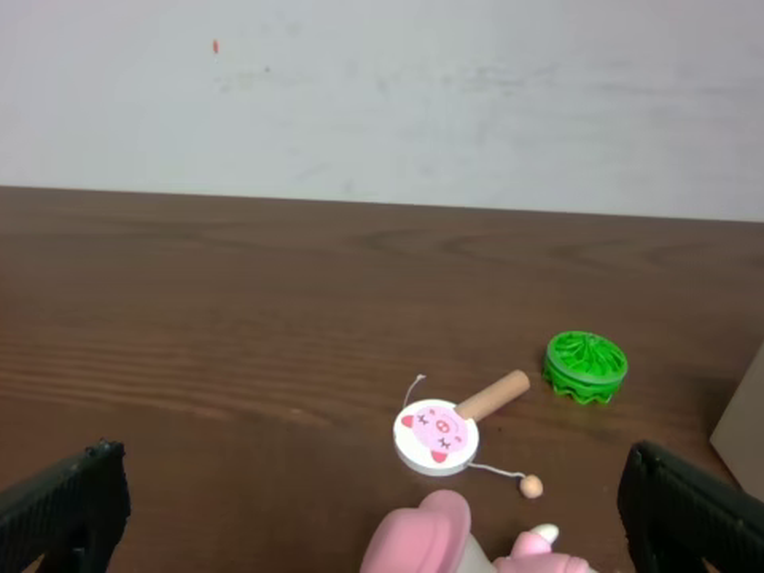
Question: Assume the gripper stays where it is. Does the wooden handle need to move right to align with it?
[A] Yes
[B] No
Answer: B

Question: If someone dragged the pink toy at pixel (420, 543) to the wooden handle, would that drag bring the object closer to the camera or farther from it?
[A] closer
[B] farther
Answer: B

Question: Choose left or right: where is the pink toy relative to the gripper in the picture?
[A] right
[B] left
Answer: A

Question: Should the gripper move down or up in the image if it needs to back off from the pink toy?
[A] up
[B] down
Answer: A

